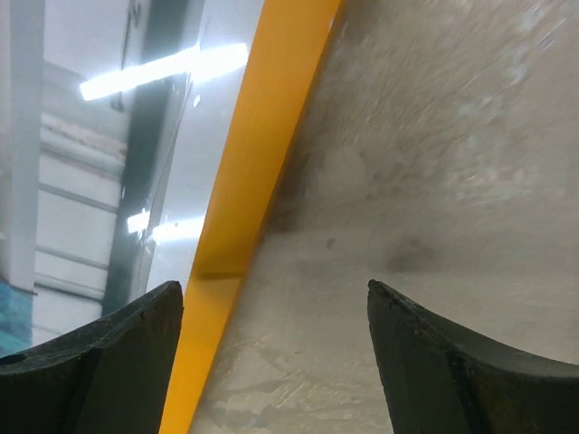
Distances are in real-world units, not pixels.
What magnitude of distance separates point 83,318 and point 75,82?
0.12 m

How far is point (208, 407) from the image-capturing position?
0.726 feet

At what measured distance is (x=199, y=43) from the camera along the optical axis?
0.13 meters

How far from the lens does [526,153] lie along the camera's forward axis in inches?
5.17

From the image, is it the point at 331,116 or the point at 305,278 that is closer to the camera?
the point at 331,116

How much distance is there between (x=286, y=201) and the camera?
155 mm

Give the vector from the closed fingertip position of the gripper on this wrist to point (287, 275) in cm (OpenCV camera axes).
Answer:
(0.5, -0.3, 2.3)

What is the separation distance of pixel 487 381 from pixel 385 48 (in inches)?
3.97

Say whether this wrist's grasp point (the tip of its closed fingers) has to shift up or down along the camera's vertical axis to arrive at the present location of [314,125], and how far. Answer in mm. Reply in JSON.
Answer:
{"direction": "up", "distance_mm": 61}

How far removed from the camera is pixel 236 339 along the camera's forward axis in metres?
0.19

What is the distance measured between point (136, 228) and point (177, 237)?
20 mm

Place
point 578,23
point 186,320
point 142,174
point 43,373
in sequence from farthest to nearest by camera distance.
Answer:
point 186,320
point 142,174
point 578,23
point 43,373

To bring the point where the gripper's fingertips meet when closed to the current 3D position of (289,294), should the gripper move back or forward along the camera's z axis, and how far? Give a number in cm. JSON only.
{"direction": "forward", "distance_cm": 2.7}

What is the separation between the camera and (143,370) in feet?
0.33

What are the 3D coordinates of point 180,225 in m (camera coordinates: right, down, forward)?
(-0.047, 0.004, 0.169)

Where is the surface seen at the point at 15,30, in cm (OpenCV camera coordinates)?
(-10.2, -6.9, 14.2)

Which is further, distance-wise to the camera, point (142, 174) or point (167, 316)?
point (142, 174)

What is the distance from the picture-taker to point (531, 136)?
0.423 ft

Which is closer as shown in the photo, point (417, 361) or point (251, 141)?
point (417, 361)

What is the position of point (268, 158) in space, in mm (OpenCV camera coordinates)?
(-8, -22, 148)

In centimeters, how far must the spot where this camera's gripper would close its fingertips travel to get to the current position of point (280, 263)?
2.3

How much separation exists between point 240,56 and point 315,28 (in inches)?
1.05

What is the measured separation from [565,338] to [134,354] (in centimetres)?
16.3

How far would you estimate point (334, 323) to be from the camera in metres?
0.18

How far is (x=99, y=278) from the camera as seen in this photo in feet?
0.63

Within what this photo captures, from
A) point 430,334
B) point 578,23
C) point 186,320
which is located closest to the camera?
point 430,334

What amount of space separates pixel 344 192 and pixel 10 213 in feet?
0.52
